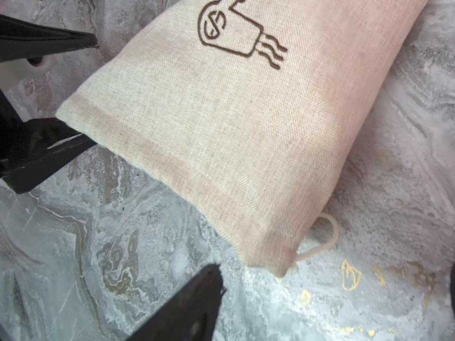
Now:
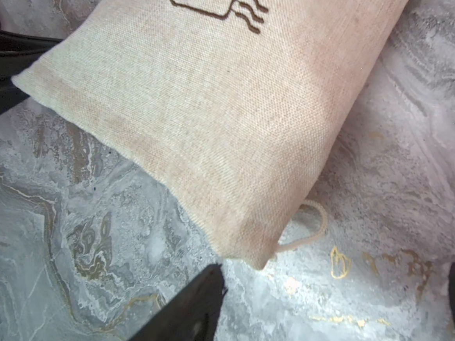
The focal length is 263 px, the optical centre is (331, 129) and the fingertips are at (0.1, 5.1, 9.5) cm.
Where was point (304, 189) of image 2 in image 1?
[319, 204]
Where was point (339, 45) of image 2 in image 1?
[348, 77]
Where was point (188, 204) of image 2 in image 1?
[215, 219]
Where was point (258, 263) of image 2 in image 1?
[279, 271]
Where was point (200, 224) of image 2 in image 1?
[227, 237]
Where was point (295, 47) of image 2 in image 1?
[310, 80]
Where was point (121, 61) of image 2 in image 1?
[154, 91]
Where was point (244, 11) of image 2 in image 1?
[266, 50]
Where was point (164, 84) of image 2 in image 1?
[192, 112]
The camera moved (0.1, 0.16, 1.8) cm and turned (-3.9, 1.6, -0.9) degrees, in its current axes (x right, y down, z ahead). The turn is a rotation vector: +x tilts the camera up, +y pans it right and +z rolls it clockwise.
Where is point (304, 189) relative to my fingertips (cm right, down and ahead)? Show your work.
Same point in image 1: (319, 204)
Lens distortion: small
Without the rotation = (319, 204) rotated by (3.9, -1.6, 0.9) degrees = (311, 185)
Disparity in x = 311 - 304 = 7 px, too small to triangulate
Depth: about 13.2 cm
Right of the camera: about -1.4 cm
Down from the camera: about 2.8 cm
Offset = (right, down, depth) - fingertips = (-1.4, 2.8, 13.2) - (0.1, 5.1, 9.5) = (-1.5, -2.3, 3.7) cm
Between the fingers? no
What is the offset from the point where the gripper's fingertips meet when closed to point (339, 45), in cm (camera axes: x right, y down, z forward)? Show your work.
Same point in image 1: (348, 77)
Lens distortion: small, but non-square pixels can throw off triangulation
Depth: about 13.2 cm
Right of the camera: about 0.4 cm
Down from the camera: about -3.9 cm
Offset = (right, down, depth) - fingertips = (0.4, -3.9, 13.2) - (0.1, 5.1, 9.5) = (0.3, -9.0, 3.7) cm
Between the fingers? no
